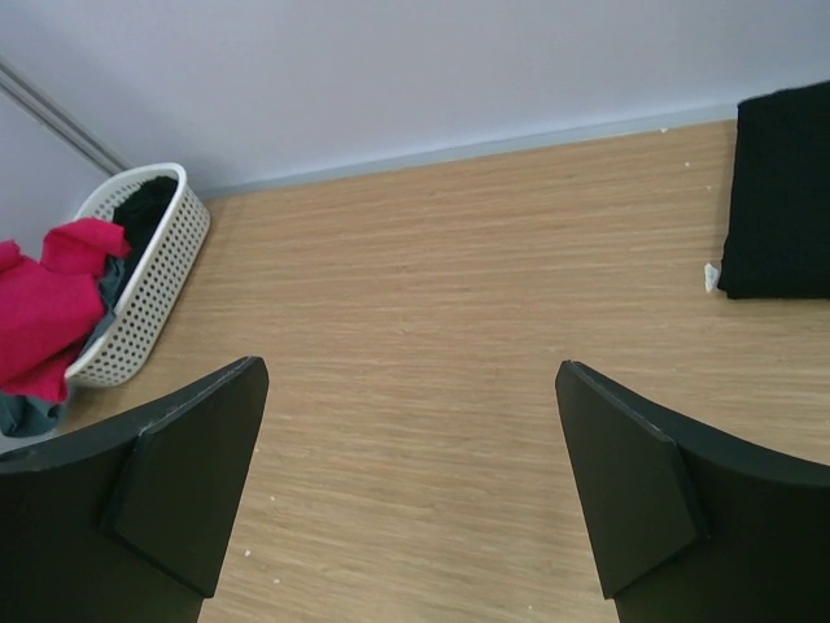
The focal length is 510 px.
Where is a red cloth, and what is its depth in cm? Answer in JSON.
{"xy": [49, 301], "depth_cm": 57.7}
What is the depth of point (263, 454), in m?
0.537
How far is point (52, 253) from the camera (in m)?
0.621
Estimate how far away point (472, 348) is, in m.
0.501
